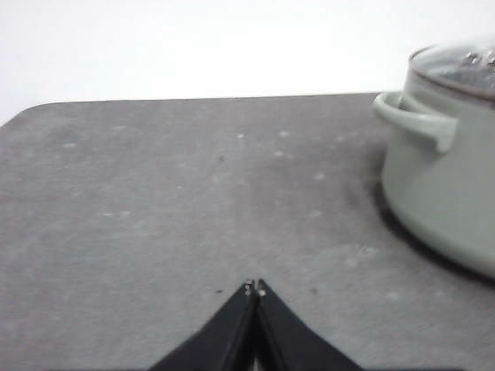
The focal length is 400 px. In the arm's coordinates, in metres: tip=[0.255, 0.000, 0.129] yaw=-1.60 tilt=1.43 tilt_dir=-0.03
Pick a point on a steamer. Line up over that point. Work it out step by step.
Steamer: at (461, 185)
Spot straight below the gripper: below the image
Error right in the image ~ 0.144 m
Error up in the image ~ 0.152 m
Image right, in the arm's axes = (cos(yaw), sin(yaw)) = (cos(-1.60), sin(-1.60)) = (-0.029, -1.000)
Image up, in the arm's axes = (-sin(yaw), cos(yaw)) = (1.000, -0.029)
Move = error right * image right + error up * image up = 0.144 * (-0.029, -1.000) + 0.152 * (1.000, -0.029) = (0.148, -0.148) m
Target = tip + move = (0.255, 0.000) + (0.148, -0.148) = (0.403, -0.148) m
Distance to move = sqrt(0.148**2 + (-0.148)**2) = 0.209 m
Already lined up (within 0.02 m)? 0.209 >= 0.02, so no
